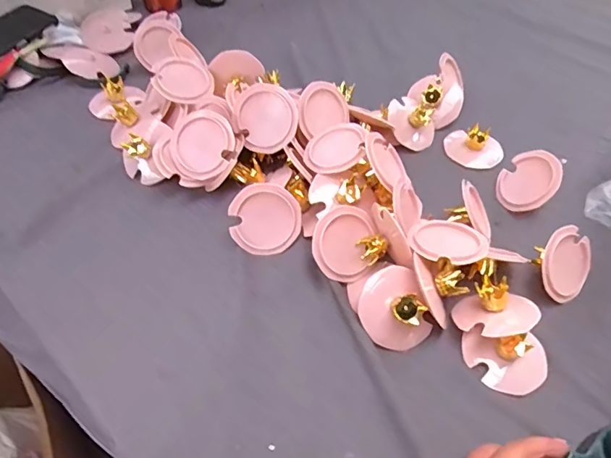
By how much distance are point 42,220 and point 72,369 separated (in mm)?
173

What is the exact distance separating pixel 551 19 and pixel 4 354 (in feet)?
3.825

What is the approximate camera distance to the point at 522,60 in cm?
82.5

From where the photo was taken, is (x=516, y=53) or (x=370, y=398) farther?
(x=516, y=53)

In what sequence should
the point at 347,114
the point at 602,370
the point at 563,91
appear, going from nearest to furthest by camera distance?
1. the point at 602,370
2. the point at 347,114
3. the point at 563,91

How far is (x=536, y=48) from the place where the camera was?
0.844 meters

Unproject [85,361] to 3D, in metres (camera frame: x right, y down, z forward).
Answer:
(-0.241, 0.145, 0.520)

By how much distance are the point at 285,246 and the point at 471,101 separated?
1.425 ft

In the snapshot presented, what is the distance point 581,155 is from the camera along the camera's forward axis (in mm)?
653

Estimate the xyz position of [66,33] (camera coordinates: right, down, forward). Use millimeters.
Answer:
(-367, -300, 729)

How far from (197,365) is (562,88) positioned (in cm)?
70.4

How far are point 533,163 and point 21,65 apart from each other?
0.706m

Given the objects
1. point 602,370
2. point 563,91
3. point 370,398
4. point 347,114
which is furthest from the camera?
point 563,91

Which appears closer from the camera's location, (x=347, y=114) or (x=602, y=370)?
(x=602, y=370)

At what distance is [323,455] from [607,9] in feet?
3.309

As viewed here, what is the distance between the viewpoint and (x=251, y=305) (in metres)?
0.473

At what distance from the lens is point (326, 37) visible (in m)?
0.802

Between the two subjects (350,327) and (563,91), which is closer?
(350,327)

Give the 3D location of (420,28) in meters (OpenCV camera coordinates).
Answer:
(0.208, -0.361, 0.856)

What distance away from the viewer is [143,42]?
69.1 cm

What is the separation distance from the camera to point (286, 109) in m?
0.544

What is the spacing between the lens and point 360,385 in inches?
16.40

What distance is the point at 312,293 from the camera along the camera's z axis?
47.1 centimetres
